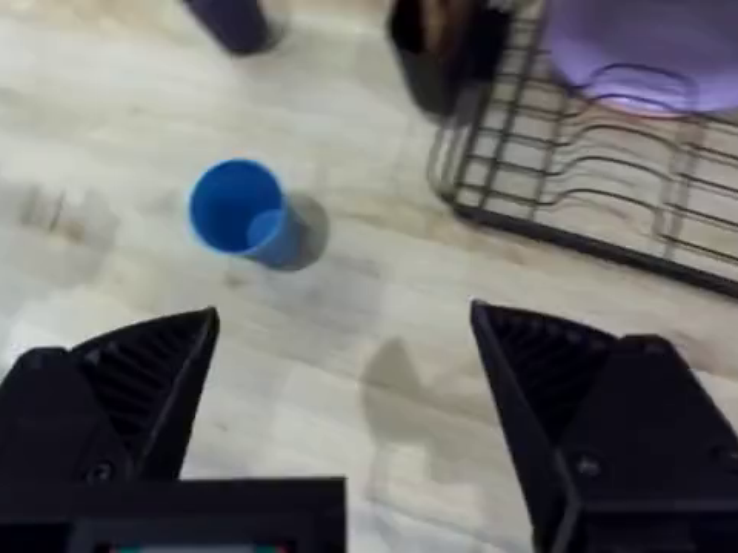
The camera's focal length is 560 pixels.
viewer distance to the spot at [431, 503]	46.4 cm.
depth of the spot at [65, 51]	58.1 cm.
distance from camera to the spot at [200, 122]	54.7 cm.
the spot at [512, 54] observed depth	52.0 cm.
distance from camera to the spot at [219, 111]	54.7 cm.
